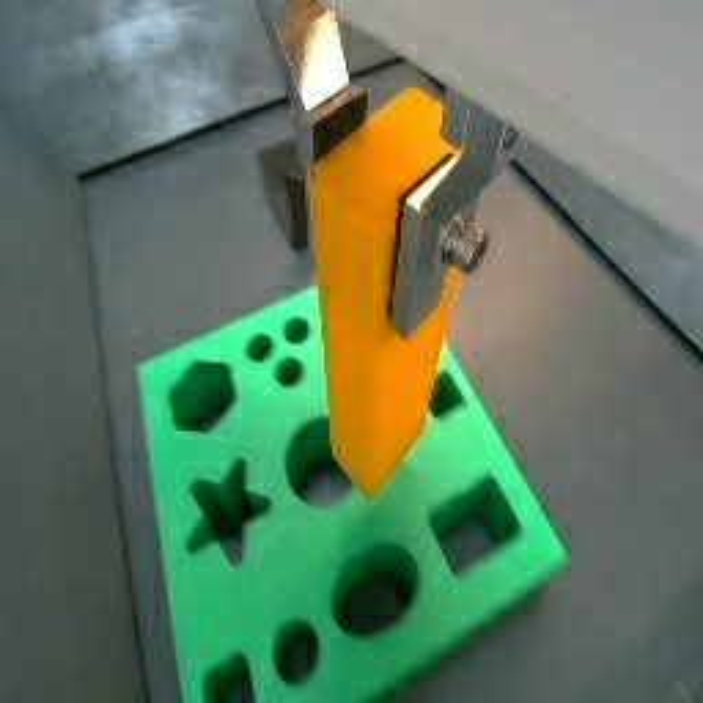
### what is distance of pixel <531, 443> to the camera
Roughly 353 millimetres from the viewpoint.

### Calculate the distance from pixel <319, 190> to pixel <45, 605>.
Estimated: 266 millimetres.

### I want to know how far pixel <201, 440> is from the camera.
Maybe 306 millimetres.

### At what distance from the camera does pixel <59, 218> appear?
Roughly 464 millimetres.

